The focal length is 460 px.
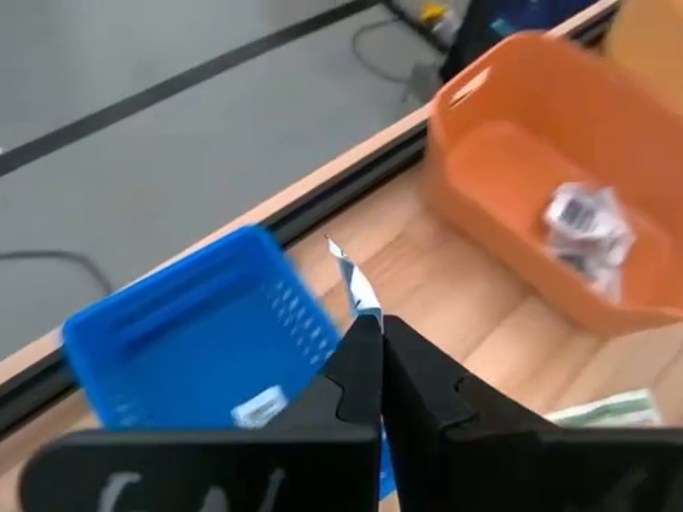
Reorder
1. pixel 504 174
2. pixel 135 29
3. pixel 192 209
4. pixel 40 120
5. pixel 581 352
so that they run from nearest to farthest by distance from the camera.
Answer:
pixel 581 352
pixel 504 174
pixel 192 209
pixel 40 120
pixel 135 29

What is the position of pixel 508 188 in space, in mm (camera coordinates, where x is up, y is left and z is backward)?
(52, -129, -357)

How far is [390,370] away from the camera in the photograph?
8.4cm

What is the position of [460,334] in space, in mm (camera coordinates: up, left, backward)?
(-52, -77, -300)

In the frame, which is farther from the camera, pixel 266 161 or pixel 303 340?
pixel 266 161

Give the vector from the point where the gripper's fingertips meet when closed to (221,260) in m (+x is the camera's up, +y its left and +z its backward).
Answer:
(0.017, 0.076, -0.145)

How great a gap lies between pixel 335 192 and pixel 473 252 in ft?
0.352

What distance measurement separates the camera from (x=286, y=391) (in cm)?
26.7

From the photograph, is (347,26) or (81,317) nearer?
(81,317)

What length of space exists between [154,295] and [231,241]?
49 mm

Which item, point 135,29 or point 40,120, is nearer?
point 40,120

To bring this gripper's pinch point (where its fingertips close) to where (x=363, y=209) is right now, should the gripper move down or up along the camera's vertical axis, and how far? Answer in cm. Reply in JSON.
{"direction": "up", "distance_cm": 5.4}

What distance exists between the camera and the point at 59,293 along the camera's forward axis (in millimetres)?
1125

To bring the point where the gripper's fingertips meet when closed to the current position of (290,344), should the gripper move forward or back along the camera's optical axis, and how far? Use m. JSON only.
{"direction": "forward", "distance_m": 0.169}

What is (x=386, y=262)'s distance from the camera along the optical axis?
0.319m

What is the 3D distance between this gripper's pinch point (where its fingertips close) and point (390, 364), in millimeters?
26

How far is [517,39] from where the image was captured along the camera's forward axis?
0.323 m

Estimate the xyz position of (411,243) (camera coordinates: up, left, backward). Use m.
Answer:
(0.008, -0.050, -0.328)

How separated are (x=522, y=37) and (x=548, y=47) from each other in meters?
0.023

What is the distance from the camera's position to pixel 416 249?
1.071 ft

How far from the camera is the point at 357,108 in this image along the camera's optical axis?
1532 millimetres

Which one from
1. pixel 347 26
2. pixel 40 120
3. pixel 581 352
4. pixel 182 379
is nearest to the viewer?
pixel 182 379

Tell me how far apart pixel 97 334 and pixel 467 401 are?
21.7 centimetres

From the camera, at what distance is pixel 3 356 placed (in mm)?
1042

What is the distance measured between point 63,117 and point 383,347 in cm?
160.6

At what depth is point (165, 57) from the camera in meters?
1.540

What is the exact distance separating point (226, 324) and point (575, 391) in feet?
0.732
